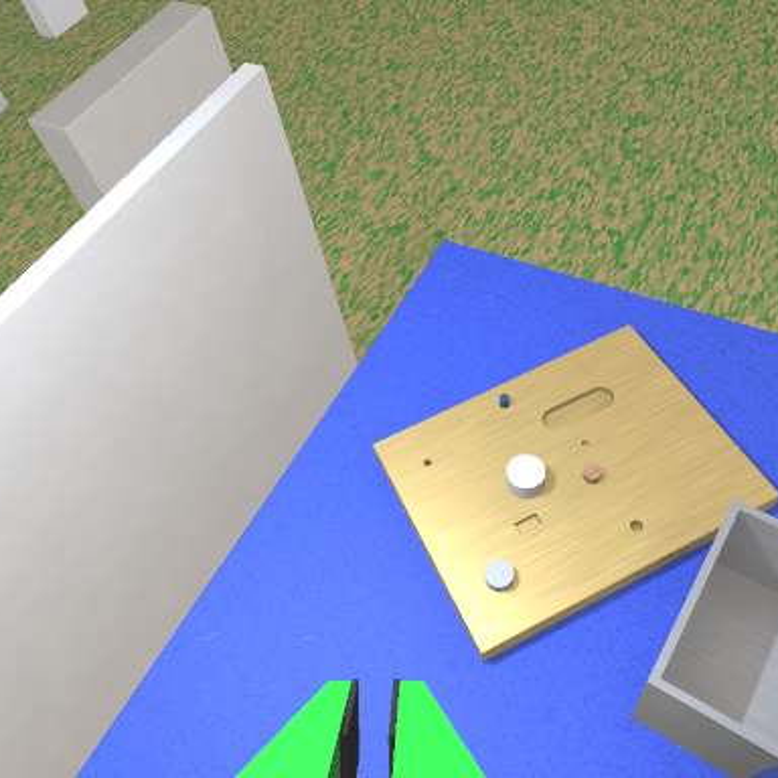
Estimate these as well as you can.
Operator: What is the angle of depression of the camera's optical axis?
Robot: 53 deg
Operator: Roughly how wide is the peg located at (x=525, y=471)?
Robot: 25 mm
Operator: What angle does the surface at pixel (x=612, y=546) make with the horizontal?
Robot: 0 deg
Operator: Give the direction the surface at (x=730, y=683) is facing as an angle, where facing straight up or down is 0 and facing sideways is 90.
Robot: 0 deg
